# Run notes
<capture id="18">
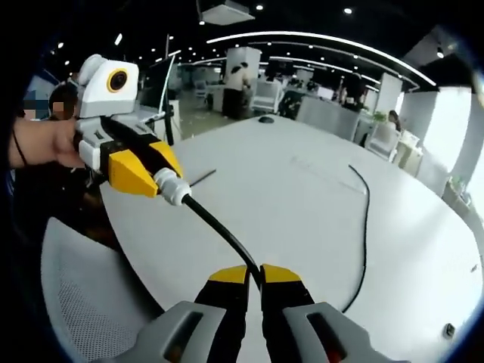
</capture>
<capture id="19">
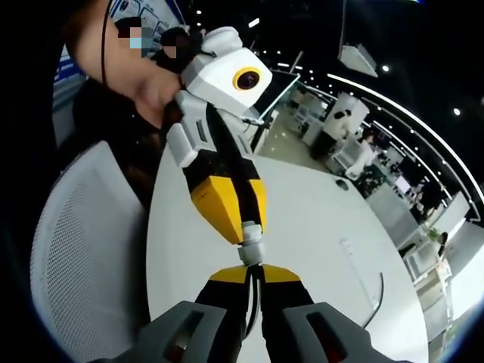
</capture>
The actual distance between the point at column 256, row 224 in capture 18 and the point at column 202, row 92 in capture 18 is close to 182 inches.
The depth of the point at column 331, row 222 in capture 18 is 14 inches.
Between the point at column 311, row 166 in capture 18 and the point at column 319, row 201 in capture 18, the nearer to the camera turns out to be the point at column 319, row 201 in capture 18.
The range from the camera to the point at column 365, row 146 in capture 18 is 82 inches.
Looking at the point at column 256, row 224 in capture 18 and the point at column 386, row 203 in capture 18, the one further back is the point at column 386, row 203 in capture 18.
